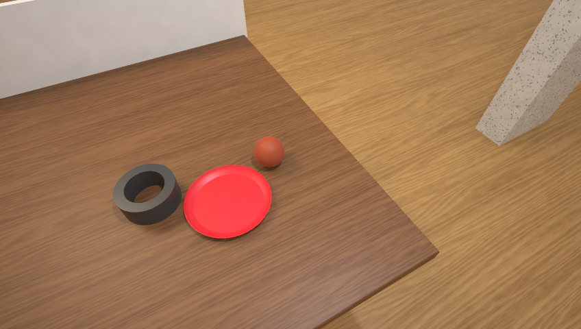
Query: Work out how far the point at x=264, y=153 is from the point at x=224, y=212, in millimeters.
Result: 143 millimetres
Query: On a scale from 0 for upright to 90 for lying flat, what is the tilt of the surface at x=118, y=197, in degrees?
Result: 90 deg
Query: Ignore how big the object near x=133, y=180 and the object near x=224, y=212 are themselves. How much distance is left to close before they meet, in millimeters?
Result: 13 millimetres
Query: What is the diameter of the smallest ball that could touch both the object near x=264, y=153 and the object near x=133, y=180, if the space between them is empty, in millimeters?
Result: 166 millimetres
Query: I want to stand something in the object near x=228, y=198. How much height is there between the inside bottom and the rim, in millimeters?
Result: 11 millimetres
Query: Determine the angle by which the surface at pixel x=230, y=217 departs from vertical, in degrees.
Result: 90 deg
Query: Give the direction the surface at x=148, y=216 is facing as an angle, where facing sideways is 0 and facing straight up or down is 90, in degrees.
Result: 0 deg
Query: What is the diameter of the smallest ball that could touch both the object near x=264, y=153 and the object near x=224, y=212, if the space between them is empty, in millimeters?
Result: 17 millimetres
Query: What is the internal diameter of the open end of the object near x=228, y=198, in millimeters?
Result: 171 millimetres
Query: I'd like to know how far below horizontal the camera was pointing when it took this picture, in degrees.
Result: 50 deg
